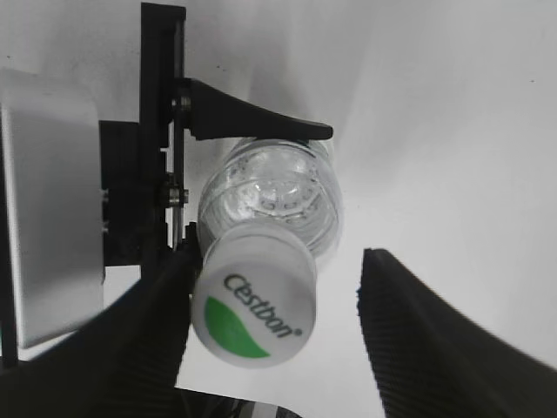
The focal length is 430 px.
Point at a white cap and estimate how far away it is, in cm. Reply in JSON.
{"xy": [254, 293], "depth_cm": 10.3}
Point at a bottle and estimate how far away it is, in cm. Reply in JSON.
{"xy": [258, 313], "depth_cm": 10.4}
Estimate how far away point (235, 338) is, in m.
0.106
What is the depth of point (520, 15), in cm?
23.4
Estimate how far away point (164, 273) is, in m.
0.102
